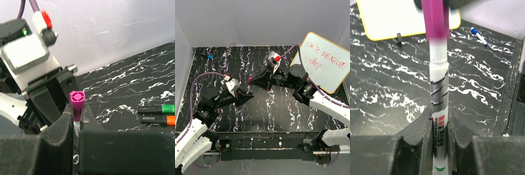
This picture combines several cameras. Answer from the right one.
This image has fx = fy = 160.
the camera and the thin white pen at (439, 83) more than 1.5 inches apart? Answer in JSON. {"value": true}
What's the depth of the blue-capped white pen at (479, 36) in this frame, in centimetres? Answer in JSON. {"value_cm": 63.7}
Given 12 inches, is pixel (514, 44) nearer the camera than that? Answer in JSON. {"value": false}
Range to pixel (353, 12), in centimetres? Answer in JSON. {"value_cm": 65.1}
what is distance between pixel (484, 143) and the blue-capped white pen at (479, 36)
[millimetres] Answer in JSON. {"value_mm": 662}
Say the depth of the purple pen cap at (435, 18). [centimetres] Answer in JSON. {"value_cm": 6.5}
